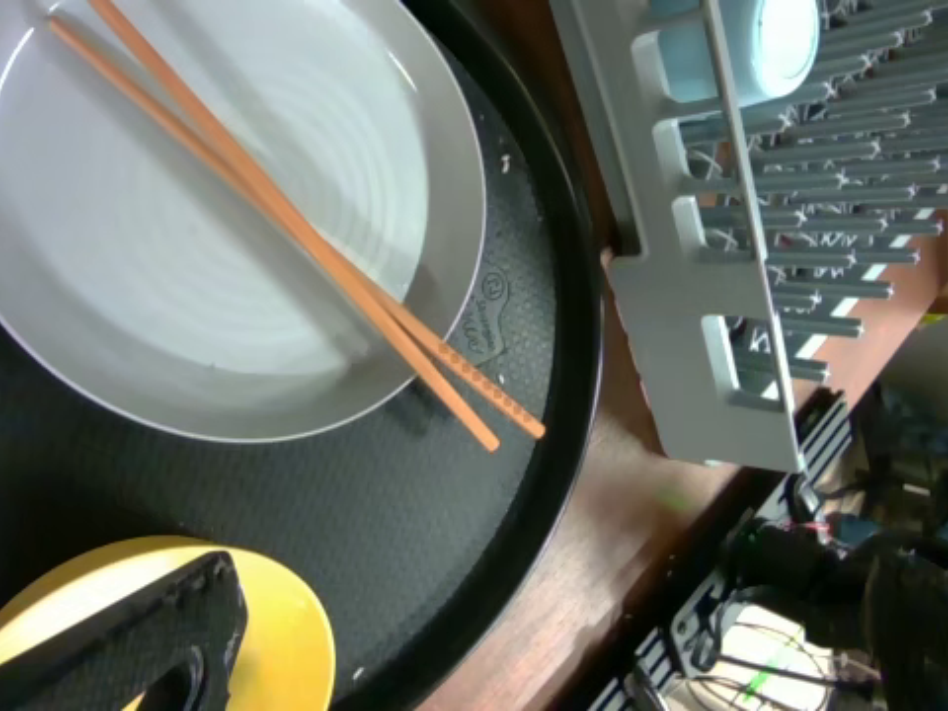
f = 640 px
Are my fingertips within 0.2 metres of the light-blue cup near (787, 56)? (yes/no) No
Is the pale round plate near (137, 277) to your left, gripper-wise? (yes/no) Yes
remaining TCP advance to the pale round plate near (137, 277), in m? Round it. 0.14 metres
